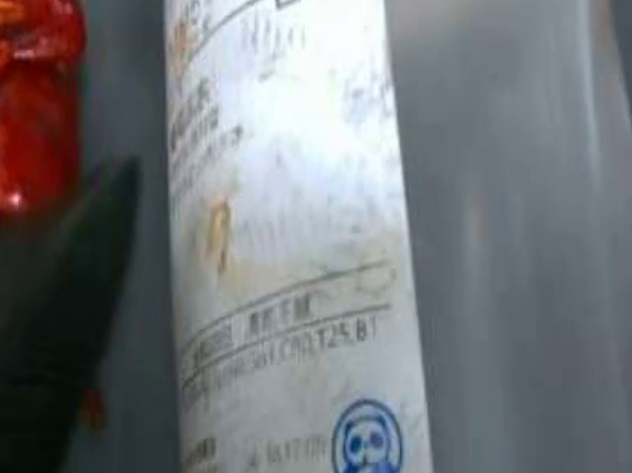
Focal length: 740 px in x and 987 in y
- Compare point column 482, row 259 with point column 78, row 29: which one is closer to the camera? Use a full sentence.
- Of point column 482, row 259 and point column 78, row 29, the one in front from the camera's view is point column 482, row 259.
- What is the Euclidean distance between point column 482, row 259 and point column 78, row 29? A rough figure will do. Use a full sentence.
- The 3D distance between point column 482, row 259 and point column 78, row 29 comes to 0.13 m.
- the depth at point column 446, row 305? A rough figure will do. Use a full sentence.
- Looking through the camera, point column 446, row 305 is about 0.09 m away.
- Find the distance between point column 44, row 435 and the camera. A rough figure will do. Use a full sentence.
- Judging by eye, point column 44, row 435 is 0.10 m from the camera.
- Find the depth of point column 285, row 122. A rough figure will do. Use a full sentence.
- Point column 285, row 122 has a depth from the camera of 0.10 m.
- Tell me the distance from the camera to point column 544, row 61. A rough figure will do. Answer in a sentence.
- The distance between the camera and point column 544, row 61 comes out to 0.11 m.
